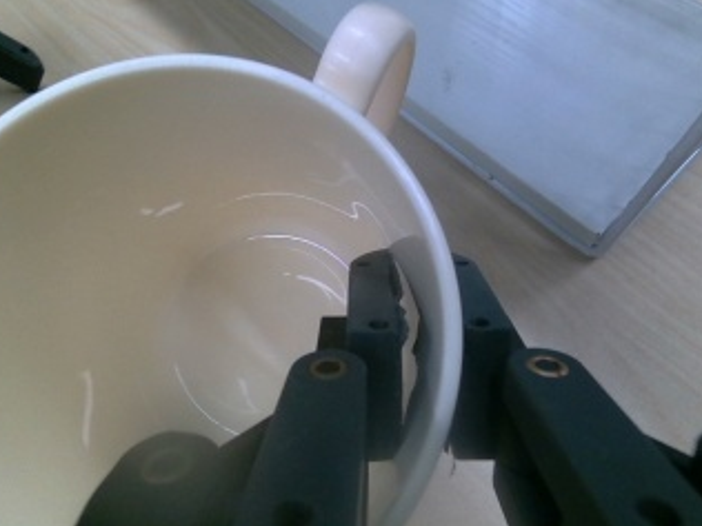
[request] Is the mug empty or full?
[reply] Empty
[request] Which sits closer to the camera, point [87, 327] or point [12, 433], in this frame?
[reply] Point [12, 433]
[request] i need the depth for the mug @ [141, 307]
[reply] 16.3 cm
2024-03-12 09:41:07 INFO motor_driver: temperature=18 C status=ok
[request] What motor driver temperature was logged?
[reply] The logged motor driver temperature was 18 C.
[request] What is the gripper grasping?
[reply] The rim of a white mug
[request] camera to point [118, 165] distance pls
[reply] 11.8 cm
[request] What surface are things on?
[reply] A light wood-grain surface
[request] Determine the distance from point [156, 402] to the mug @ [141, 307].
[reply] 3.2 cm
